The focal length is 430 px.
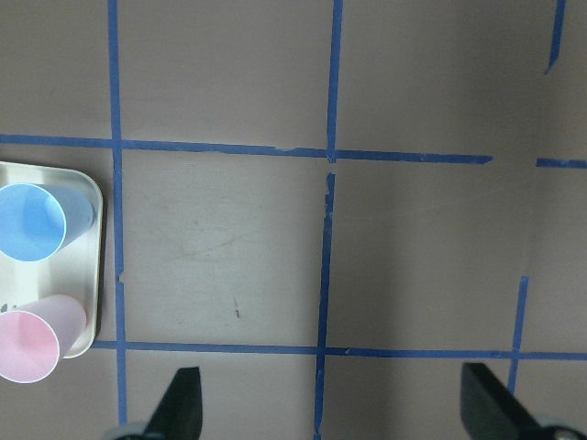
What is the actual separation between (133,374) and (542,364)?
0.50 meters

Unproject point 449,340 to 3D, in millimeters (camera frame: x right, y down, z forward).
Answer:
(187, 145, 519)

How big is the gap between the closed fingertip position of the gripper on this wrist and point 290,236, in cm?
33.6

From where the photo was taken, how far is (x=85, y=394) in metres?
0.52

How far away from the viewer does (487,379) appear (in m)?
0.13

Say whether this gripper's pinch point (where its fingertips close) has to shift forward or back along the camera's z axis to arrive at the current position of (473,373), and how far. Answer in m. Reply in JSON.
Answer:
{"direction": "back", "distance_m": 0.023}

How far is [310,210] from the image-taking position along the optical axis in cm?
48.9

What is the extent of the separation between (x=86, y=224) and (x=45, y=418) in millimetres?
261

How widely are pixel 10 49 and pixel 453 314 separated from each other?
22.85 inches

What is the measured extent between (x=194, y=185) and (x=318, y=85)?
177 millimetres

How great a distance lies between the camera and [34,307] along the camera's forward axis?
0.43 metres

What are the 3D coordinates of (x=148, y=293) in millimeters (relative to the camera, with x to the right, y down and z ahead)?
(-173, 85, 498)

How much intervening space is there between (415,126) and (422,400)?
33.4 centimetres

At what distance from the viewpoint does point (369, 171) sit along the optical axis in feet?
1.59

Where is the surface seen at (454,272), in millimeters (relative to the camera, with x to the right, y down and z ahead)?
(188, 61, 506)

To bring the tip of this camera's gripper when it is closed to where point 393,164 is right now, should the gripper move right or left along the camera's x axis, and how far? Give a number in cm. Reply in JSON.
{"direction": "right", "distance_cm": 9.9}

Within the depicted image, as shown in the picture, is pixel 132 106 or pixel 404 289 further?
pixel 404 289

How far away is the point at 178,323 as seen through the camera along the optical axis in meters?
0.51

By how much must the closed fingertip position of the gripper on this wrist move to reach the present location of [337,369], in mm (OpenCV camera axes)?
(39, 124, 360)

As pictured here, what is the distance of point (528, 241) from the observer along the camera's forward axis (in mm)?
503

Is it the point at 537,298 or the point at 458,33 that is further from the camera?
the point at 537,298

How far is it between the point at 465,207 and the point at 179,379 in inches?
17.05

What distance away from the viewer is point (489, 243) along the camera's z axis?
502 millimetres

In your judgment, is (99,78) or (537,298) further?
(537,298)

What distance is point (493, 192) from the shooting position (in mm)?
492
